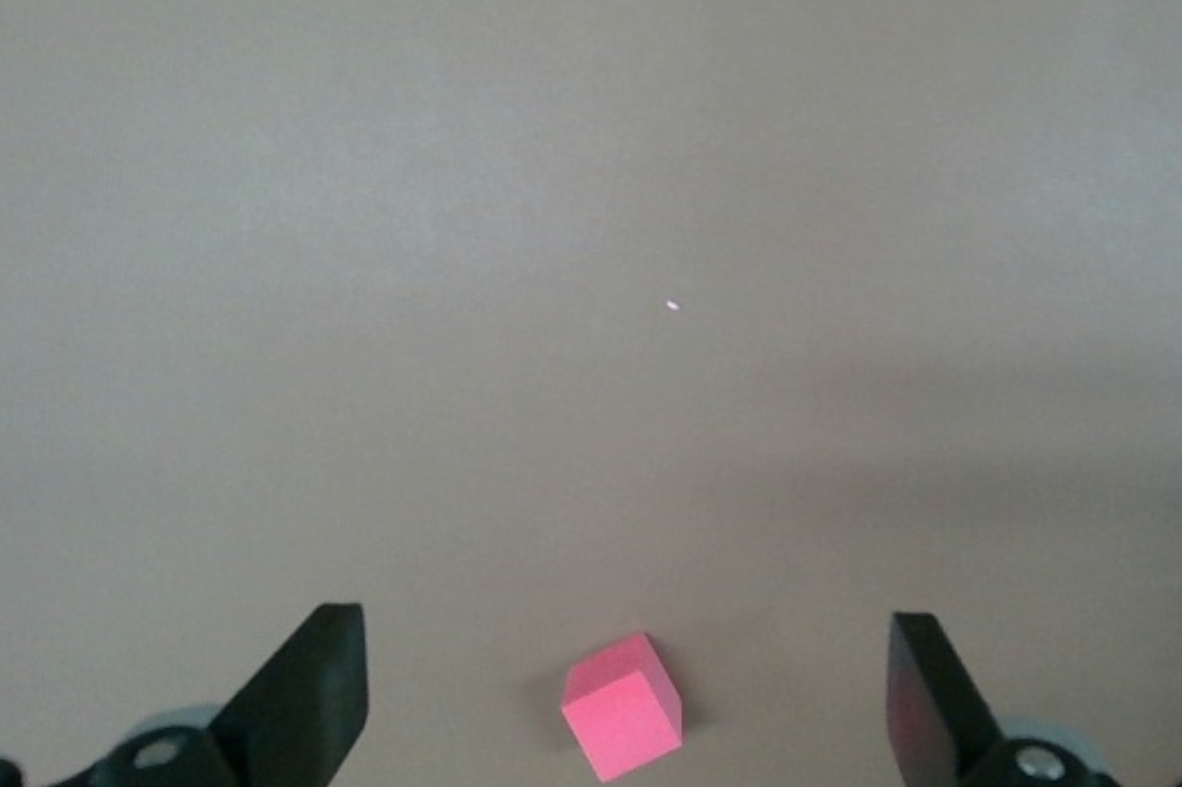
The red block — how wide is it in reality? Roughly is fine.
8 centimetres

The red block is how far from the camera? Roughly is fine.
58 centimetres

